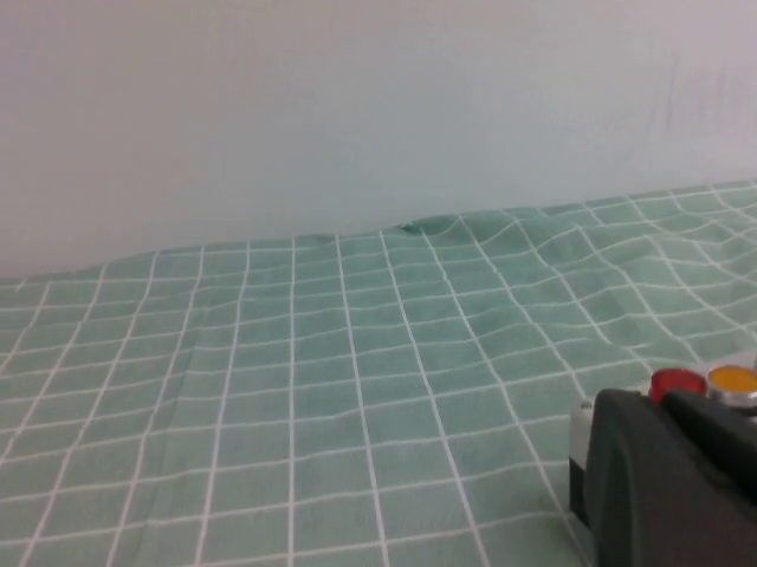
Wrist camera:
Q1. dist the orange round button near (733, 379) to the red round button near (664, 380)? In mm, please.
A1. 38mm

